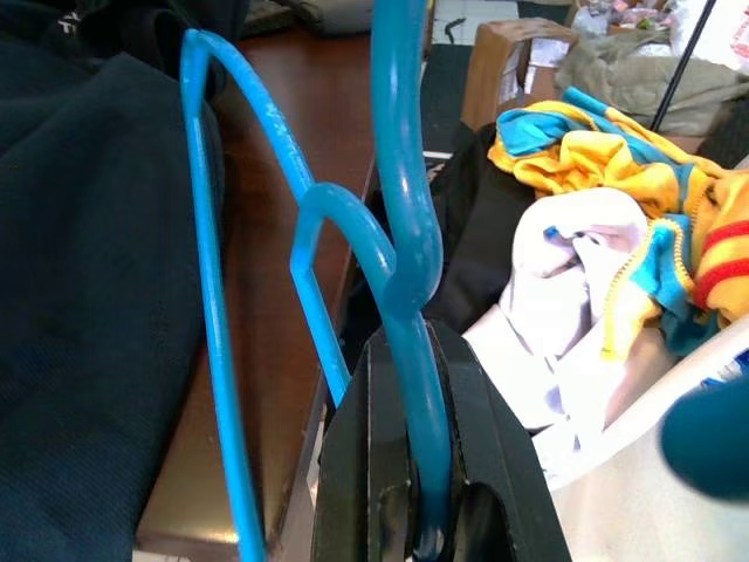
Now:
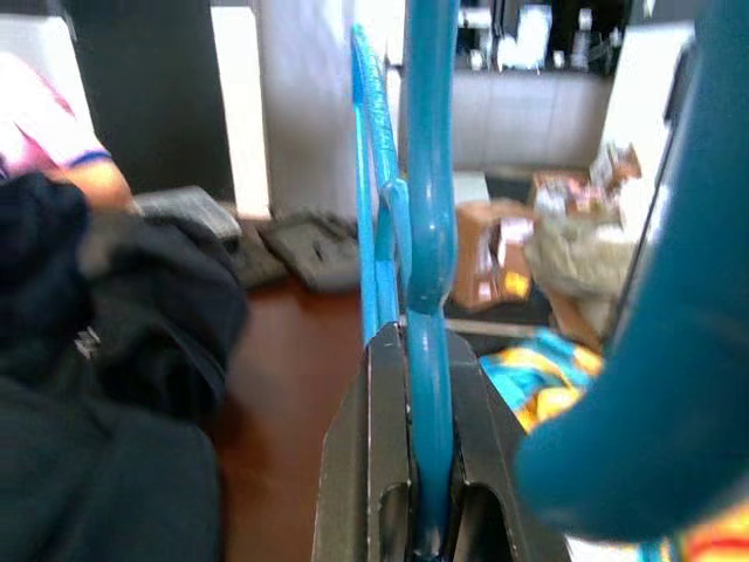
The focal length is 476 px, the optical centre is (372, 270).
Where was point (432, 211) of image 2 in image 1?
moved
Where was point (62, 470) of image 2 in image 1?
[54, 86]
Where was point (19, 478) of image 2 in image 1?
[9, 80]
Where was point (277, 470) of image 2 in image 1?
hidden
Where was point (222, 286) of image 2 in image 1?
out of view
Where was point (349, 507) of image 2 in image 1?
on the gripper
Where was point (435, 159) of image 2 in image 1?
moved
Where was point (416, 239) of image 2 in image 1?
moved
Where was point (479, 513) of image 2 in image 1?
on the gripper
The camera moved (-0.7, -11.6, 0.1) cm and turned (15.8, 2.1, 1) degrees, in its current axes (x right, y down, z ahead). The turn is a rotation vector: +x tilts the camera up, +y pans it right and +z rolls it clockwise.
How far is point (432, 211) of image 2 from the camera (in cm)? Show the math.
In image 1: it moved, so can't triangulate
Estimated depth ≈ 6.4 cm
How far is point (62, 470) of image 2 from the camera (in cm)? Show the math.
In image 1: (54, 86)
Lens distortion: small
Without the rotation = (54, 86) rotated by (-15.8, -2.1, -1) degrees = (47, 228)
Parallax in y = 228 - 470 = -242 px
Pixels from centre = 228 - 270 = -42 px
Depth = (focal length × move down - pixels from centre × move ahead) / parallax = (476 × (-11.6) - (-42) × 0.1) / (-242) = (-5521.6 - (-4.2)) / (-242) = -5517.4 / (-242) = 22.8 cm
